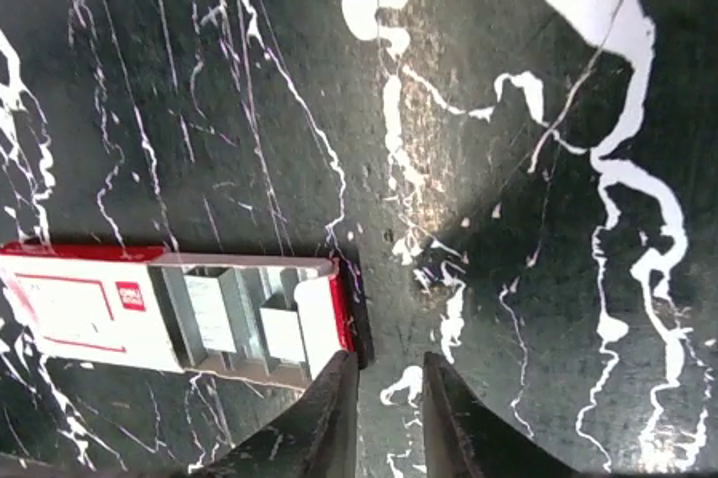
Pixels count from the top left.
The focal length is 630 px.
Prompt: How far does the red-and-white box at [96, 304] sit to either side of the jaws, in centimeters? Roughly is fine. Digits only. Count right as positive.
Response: -9

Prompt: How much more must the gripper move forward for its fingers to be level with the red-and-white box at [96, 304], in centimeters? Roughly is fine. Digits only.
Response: 4

